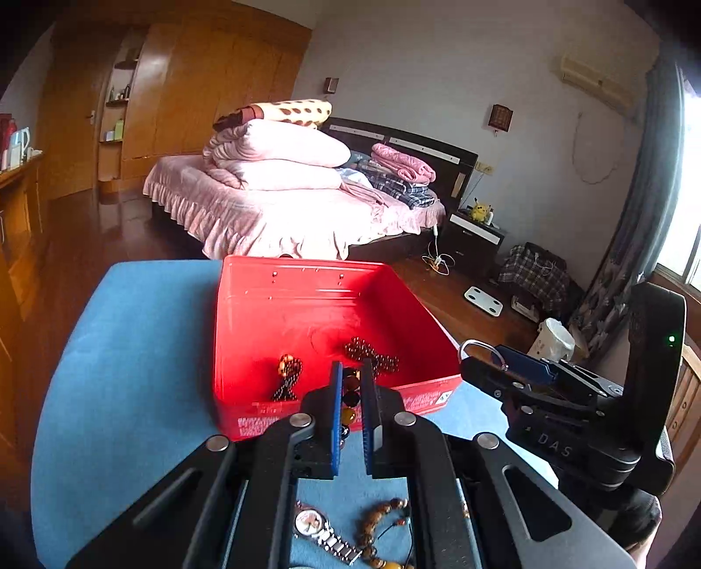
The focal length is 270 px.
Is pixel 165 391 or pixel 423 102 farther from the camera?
pixel 423 102

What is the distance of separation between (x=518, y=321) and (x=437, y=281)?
27.67 inches

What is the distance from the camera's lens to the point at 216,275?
1.289ft

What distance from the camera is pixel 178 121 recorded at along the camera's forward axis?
2.13 metres

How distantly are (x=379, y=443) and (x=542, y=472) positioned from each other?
0.33 metres

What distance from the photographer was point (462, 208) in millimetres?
2238

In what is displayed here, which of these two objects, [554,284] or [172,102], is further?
[172,102]

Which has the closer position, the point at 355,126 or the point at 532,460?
the point at 532,460

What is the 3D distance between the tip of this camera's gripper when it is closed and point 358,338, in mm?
210

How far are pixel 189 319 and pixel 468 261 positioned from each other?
2.14 meters

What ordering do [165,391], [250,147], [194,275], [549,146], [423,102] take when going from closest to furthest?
[165,391], [194,275], [250,147], [549,146], [423,102]

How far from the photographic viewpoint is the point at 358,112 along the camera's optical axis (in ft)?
8.44

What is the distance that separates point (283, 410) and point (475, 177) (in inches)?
101.57

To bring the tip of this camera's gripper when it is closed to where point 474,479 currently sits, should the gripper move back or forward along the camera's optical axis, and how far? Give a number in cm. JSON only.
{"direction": "back", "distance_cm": 7.7}

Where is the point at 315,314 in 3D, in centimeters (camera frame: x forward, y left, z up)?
(38.2, 5.1, -2.4)

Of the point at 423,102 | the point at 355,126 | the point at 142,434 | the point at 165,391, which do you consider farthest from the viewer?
the point at 355,126

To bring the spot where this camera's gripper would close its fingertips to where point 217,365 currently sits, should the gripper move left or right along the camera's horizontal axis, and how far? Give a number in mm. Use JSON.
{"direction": "left", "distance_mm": 104}

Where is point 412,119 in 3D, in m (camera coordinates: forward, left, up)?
(2.266, -0.631, 1.835)

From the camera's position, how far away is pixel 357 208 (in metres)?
1.29

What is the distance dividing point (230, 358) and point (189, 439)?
10.8cm

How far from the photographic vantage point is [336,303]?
1.370 feet

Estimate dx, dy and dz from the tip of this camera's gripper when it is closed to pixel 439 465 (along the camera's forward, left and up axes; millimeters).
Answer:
(-76, -22, -6)

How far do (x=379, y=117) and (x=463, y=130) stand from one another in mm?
961

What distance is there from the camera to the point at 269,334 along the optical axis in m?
0.33

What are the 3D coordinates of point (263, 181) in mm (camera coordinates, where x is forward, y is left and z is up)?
(1035, 372, 501)

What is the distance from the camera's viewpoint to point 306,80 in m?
2.80

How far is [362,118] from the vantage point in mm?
2565
